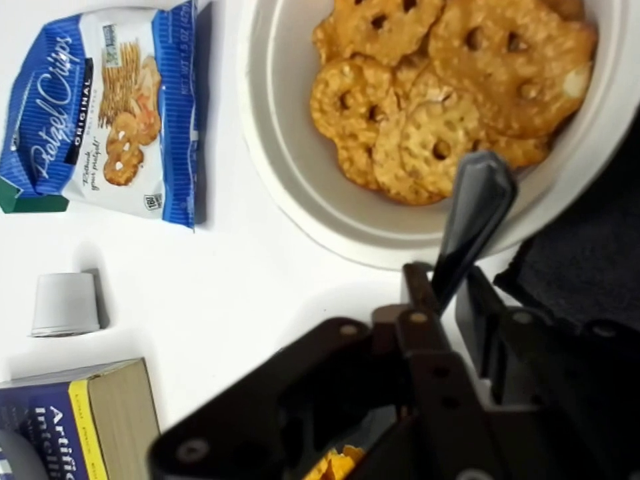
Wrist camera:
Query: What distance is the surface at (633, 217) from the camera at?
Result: approximately 6.6 inches
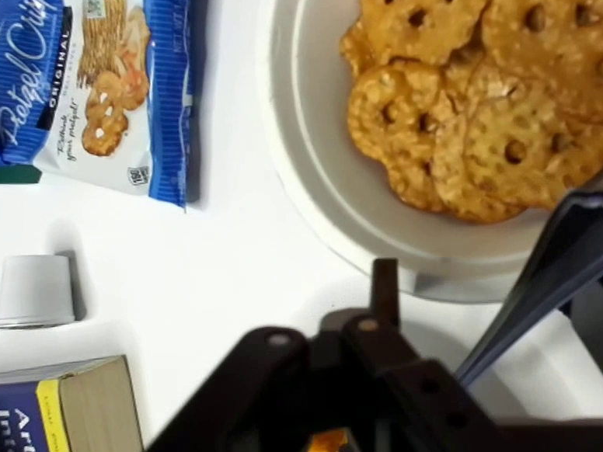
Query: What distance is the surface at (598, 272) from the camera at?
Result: approximately 4.8 inches
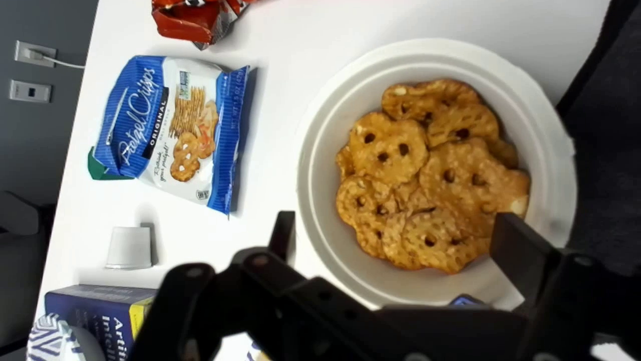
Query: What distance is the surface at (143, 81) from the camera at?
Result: approximately 14.6 inches
